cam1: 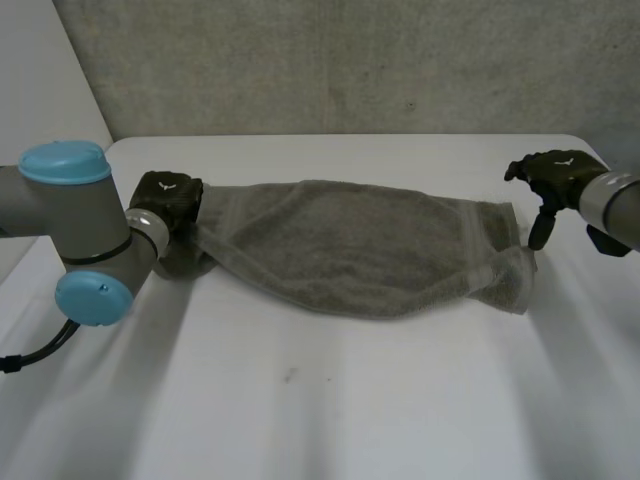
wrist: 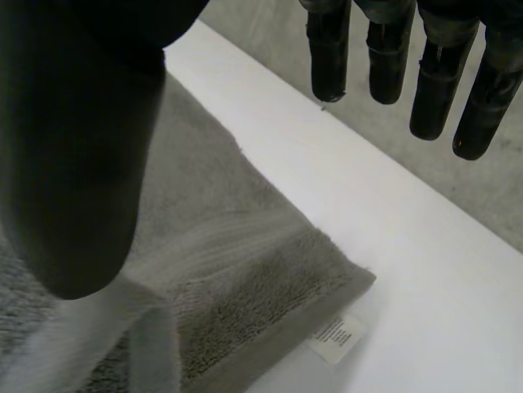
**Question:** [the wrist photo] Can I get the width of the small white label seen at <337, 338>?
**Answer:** Around 0.021 metres

